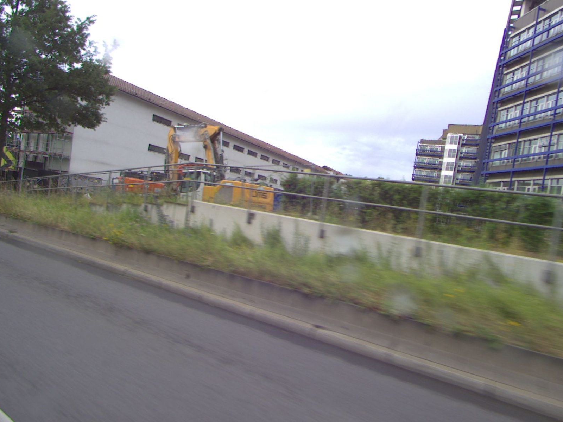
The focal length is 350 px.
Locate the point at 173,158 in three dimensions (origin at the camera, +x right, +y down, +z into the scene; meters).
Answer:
(-6.80, -3.20, 22.15)

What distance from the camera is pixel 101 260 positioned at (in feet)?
25.3

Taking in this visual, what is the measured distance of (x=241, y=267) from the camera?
20.5ft

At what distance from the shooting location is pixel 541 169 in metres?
31.4

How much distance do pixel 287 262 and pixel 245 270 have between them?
87 centimetres

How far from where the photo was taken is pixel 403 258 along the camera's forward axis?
653 cm

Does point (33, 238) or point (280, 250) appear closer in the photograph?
point (280, 250)

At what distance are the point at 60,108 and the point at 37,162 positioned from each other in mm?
25563

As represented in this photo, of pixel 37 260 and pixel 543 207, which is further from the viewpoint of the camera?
pixel 543 207

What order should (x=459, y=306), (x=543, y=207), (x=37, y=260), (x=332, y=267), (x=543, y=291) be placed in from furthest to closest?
(x=543, y=207)
(x=37, y=260)
(x=332, y=267)
(x=543, y=291)
(x=459, y=306)

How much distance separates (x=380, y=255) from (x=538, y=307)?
244 centimetres

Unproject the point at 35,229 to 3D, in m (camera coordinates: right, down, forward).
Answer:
(-7.14, 0.53, 10.25)

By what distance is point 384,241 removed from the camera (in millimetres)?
6754

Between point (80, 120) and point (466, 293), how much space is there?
54.8ft

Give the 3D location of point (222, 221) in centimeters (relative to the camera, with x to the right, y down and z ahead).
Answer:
(-154, 26, 907)

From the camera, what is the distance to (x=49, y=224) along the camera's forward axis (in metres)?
9.91

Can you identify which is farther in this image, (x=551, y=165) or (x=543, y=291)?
(x=551, y=165)

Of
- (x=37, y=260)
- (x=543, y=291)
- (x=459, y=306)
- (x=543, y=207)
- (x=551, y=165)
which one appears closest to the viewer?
(x=459, y=306)

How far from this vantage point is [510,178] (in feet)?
114

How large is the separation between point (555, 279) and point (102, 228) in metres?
9.57

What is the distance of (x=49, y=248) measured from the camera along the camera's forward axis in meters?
8.72

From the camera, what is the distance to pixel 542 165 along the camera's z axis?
30.8 meters

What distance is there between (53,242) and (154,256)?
12.9ft
